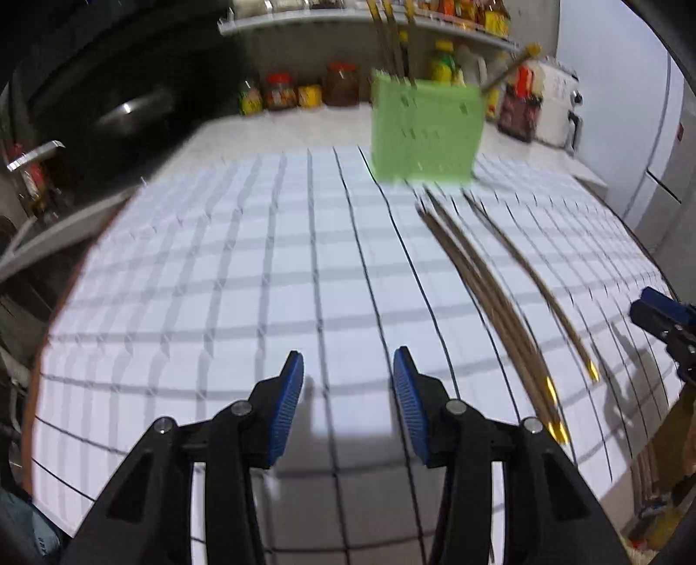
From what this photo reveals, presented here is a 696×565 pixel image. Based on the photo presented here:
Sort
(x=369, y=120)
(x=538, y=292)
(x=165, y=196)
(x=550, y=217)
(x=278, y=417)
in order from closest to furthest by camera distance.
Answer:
1. (x=278, y=417)
2. (x=538, y=292)
3. (x=550, y=217)
4. (x=165, y=196)
5. (x=369, y=120)

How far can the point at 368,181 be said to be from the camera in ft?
1.014

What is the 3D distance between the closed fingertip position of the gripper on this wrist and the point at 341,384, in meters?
0.030

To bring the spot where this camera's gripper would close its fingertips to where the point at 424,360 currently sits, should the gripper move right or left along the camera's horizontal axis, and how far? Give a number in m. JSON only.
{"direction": "right", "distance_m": 0.050}

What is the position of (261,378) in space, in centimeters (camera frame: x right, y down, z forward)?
(-5.3, 5.3, 15.3)

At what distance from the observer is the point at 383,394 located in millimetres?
150

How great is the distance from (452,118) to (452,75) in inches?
20.68

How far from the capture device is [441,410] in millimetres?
77

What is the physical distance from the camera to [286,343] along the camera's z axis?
17.0 cm

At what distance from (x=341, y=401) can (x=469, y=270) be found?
15.1cm

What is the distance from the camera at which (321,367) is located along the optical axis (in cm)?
16.0

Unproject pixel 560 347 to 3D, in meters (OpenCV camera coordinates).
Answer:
(0.173, 0.044, 0.163)

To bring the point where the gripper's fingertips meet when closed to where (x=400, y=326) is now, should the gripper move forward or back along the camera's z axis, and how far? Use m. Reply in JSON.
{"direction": "forward", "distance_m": 0.049}

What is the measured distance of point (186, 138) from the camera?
1.698 feet

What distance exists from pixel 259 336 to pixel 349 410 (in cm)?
7.7

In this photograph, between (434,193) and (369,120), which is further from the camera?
(369,120)

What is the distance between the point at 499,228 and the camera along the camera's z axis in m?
0.257

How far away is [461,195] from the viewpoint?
0.971 ft

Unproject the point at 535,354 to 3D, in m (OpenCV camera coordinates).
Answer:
(0.139, 0.046, 0.159)

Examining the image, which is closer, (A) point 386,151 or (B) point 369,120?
(A) point 386,151

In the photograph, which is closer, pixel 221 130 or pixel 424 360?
pixel 424 360

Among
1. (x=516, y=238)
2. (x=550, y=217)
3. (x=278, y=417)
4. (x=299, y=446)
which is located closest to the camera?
(x=278, y=417)

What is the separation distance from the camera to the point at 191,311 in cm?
18.4

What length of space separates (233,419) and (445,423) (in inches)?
2.58

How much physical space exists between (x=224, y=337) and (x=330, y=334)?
7.5cm

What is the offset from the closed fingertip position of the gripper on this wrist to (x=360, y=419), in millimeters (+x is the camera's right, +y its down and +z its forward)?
(8, 37, 10)

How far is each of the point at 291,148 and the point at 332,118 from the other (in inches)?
8.55
